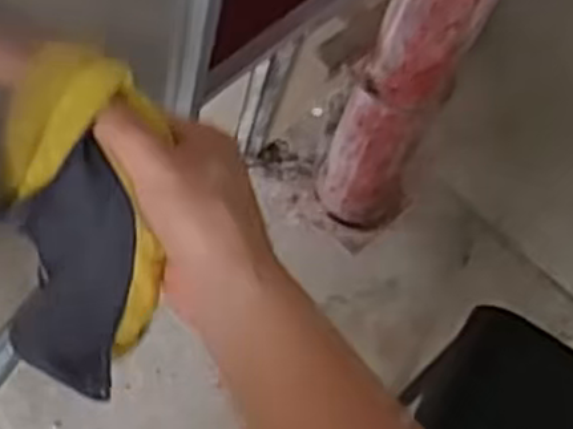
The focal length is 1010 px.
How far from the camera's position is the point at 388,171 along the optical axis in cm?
154.1

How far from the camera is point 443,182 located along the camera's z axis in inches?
66.68

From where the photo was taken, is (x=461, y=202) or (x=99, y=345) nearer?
(x=99, y=345)

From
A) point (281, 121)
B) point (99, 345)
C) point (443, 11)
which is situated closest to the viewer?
point (99, 345)

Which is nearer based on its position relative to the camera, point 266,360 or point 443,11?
point 266,360

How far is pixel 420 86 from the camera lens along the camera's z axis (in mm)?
1311

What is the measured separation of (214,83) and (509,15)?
1.28 metres

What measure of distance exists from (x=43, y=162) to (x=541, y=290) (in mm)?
1291

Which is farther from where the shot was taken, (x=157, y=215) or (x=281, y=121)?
(x=281, y=121)

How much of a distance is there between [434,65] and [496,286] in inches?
18.76

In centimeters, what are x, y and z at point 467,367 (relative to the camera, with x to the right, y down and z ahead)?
(18.8, 16.1, 111.6)

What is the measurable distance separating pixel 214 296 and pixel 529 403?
73.8 centimetres

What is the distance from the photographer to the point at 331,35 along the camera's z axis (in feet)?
4.51

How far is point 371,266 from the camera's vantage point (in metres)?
1.64

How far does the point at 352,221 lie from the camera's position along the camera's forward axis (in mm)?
1604

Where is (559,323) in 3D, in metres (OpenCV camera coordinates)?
(0.405, 0.161, 1.599)

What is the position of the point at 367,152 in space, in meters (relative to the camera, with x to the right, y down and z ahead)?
(0.113, -0.090, 1.454)

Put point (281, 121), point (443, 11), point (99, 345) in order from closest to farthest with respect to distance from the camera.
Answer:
point (99, 345) < point (443, 11) < point (281, 121)

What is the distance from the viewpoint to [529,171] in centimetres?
183.3

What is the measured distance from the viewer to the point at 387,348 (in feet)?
5.29

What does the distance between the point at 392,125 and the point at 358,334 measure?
0.38 m

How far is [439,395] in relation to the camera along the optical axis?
1126 mm

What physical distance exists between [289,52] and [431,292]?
0.46 m
